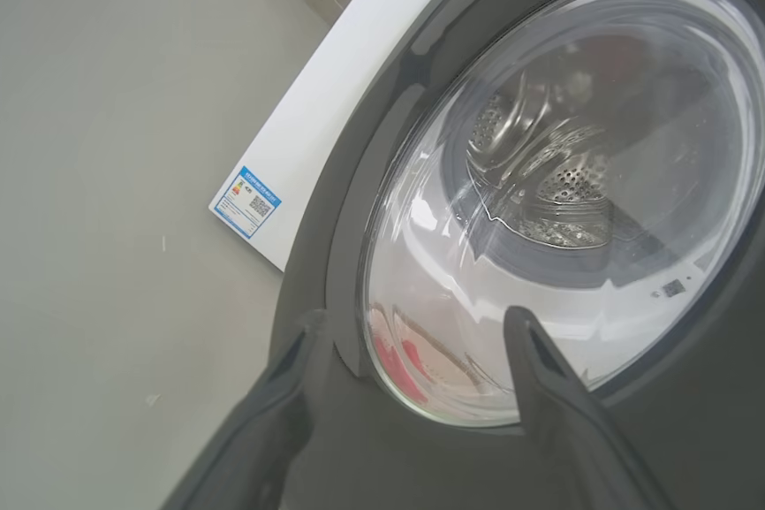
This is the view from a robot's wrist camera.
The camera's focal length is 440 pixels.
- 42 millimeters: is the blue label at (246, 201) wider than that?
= Yes.
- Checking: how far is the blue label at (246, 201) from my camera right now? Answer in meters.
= 0.664
